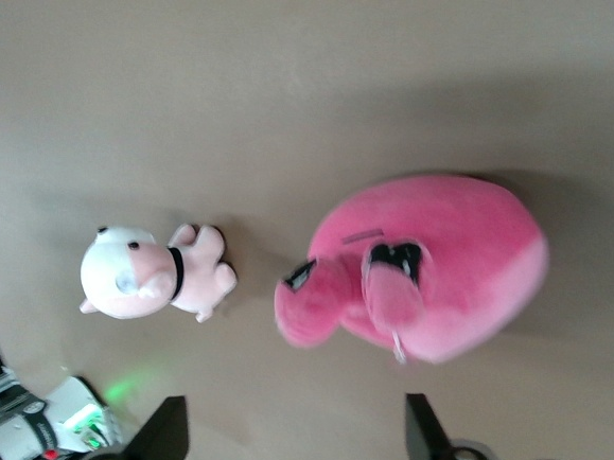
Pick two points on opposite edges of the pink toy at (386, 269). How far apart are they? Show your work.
Real span ≈ 18.3 cm
Edge pixels: (297, 269), (545, 269)
Apparent span = 545 - 297 = 248 px
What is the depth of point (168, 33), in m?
0.485
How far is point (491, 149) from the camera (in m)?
0.339
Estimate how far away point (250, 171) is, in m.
0.495
